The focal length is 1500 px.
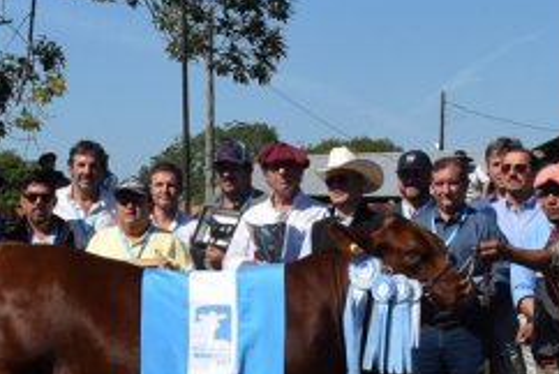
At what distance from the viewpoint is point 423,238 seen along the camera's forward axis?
8176 mm

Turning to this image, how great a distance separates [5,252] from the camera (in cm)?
846

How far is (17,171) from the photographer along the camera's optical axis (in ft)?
149

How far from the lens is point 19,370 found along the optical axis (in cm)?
830

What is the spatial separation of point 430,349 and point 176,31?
58.6ft

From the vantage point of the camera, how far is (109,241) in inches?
384

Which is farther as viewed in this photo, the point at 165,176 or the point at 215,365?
the point at 165,176

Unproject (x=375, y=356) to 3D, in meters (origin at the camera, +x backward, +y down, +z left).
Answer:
(-8.05, 0.91, -0.51)

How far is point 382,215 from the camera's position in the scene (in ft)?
27.8

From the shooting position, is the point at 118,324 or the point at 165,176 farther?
the point at 165,176

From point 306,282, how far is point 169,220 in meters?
2.23

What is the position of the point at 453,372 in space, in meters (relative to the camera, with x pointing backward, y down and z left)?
(-9.51, 1.17, -1.10)

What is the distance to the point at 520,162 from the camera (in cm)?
979

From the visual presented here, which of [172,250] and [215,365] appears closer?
[215,365]

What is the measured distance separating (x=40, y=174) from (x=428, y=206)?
2607mm

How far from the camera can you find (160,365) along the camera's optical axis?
26.7 ft

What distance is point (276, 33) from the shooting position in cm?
2792

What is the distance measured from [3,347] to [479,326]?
3.06 metres

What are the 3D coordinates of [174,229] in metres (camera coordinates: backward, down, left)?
(-10.23, 0.29, 0.72)

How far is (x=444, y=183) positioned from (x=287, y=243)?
3.43 ft

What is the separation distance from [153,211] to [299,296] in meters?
2.35
